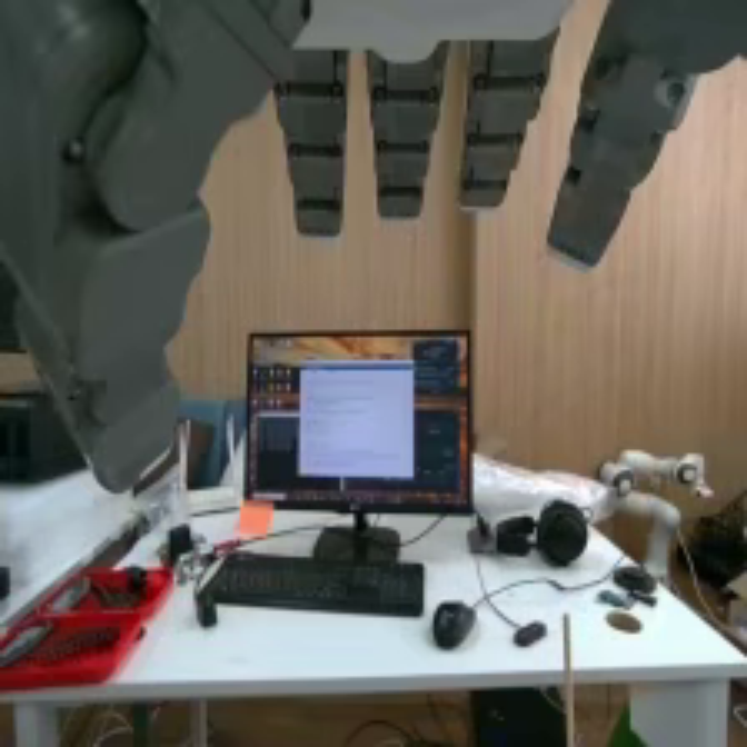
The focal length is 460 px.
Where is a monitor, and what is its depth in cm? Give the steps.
Pixel: (358, 425)
Endpoints: (247, 444), (467, 440)
Size in pixels = sqrt((467 - 247)^2 + (444 - 440)^2) = 220 px
Physical size ≈ 52.2 cm
Depth = focal length * physical size / size in pixels = 460 * 52.2 / 220 = 109.1 cm
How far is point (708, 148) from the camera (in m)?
2.724
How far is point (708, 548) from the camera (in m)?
2.706
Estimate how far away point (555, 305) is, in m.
2.634
